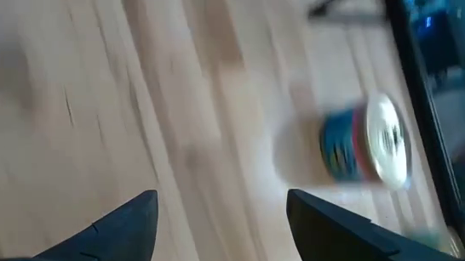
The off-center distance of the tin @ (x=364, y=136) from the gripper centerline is 12.0 cm right.
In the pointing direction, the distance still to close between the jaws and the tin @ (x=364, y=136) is 11.7 cm.
